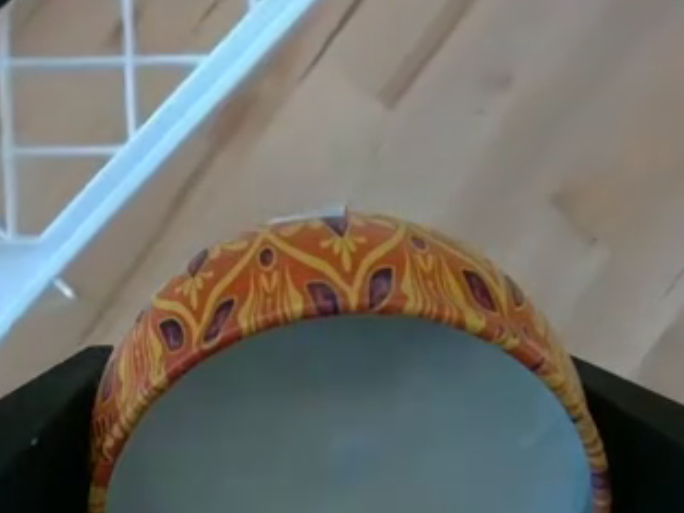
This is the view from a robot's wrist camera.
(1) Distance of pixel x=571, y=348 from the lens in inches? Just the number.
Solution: 14.7
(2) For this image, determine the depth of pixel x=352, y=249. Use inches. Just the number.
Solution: 3.1
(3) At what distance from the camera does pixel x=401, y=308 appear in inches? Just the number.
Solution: 2.9
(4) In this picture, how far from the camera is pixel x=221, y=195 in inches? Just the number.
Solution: 13.4
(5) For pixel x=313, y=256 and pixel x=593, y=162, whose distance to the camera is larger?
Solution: pixel x=593, y=162
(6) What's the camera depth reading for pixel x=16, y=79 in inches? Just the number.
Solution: 12.7
